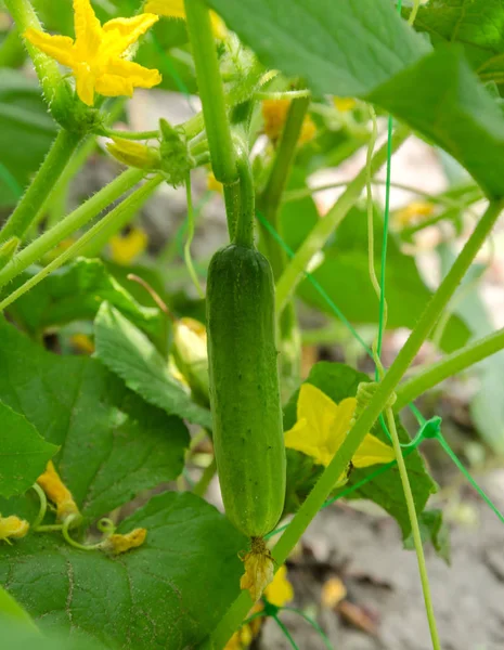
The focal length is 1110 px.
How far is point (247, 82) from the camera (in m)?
0.378
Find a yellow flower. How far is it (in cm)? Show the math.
Pixel: (331, 430)
Endpoints: (297, 411), (389, 462)
Apparent span = sqrt((389 - 297)**2 + (462 - 411)**2) = 105 px
Actual span ~ 4.0 cm
Depth = focal length * actual span / apparent span = 1110 * 4.0 / 105 = 42.3 cm
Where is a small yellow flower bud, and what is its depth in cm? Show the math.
Pixel: (257, 569)
Endpoints: (254, 601), (261, 537)
Apparent span = sqrt((261 - 254)**2 + (601 - 537)**2) = 64 px
Actual span ~ 2.1 cm
Depth = focal length * actual span / apparent span = 1110 * 2.1 / 64 = 36.4 cm
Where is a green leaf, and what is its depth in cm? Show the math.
Pixel: (386, 481)
Endpoints: (312, 368), (410, 531)
Apparent span = sqrt((410 - 312)**2 + (531 - 368)**2) = 190 px
Actual span ~ 7.5 cm
Depth = focal length * actual span / apparent span = 1110 * 7.5 / 190 = 43.8 cm
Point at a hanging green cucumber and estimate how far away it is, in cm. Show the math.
Pixel: (246, 377)
Endpoints: (240, 159), (253, 536)
Apparent span = sqrt((253 - 240)**2 + (536 - 159)**2) = 377 px
Actual span ~ 12.0 cm
Depth = focal length * actual span / apparent span = 1110 * 12.0 / 377 = 35.3 cm
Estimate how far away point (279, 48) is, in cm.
28.9
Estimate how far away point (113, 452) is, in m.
0.444
